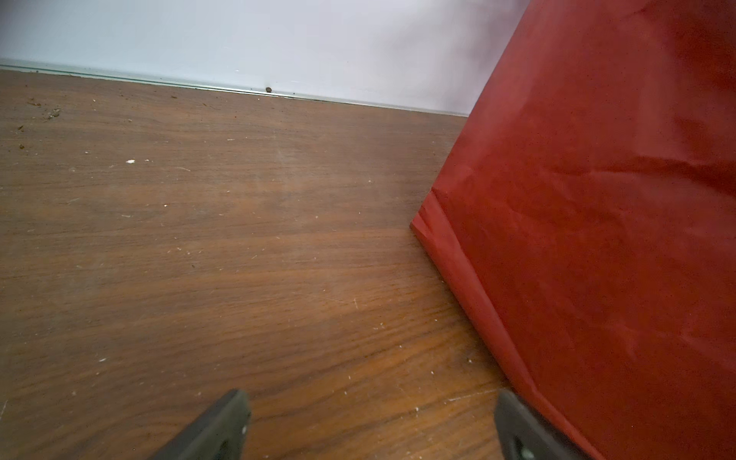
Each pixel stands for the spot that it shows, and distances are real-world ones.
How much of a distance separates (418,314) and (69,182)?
1.007 ft

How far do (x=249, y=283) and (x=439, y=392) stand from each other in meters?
0.164

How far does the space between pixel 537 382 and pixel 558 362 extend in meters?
0.025

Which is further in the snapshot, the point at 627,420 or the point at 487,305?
the point at 487,305

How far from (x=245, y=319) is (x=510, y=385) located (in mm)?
212

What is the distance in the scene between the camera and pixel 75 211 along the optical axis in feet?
0.649

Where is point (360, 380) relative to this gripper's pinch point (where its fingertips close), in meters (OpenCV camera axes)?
(-0.006, 0.040, 0.088)

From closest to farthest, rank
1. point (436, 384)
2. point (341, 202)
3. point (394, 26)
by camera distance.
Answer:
1. point (436, 384)
2. point (341, 202)
3. point (394, 26)

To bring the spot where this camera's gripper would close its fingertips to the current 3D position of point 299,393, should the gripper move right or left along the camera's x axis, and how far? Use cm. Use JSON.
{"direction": "left", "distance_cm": 4.5}

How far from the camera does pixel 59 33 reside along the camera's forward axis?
0.891ft

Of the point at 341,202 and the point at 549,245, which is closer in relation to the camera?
the point at 549,245

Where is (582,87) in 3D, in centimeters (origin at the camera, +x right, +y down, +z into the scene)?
(11.3, -7.8, 13.5)

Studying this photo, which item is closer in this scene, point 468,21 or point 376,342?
point 376,342

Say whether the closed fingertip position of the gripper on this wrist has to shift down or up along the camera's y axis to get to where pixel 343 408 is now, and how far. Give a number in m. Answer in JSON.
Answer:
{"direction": "down", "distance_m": 0.052}

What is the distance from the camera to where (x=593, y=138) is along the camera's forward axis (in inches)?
5.24

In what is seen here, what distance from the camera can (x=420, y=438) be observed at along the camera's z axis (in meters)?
0.173

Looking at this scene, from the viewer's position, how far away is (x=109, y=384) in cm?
14.8

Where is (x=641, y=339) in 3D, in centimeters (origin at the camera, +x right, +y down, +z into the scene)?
(13.5, 4.4, 12.6)

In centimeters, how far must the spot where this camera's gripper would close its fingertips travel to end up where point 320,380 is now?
9.5

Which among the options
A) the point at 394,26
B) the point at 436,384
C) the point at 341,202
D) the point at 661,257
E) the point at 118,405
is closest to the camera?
the point at 661,257

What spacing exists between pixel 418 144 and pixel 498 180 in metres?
0.225

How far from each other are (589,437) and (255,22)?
0.487 metres

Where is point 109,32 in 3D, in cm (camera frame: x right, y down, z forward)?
(-28.4, -21.9, 28.3)

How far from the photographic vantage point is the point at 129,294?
176mm

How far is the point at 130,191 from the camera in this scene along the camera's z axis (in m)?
0.220

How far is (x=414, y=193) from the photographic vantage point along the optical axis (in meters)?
0.319

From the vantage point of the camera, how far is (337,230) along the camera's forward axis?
254 millimetres
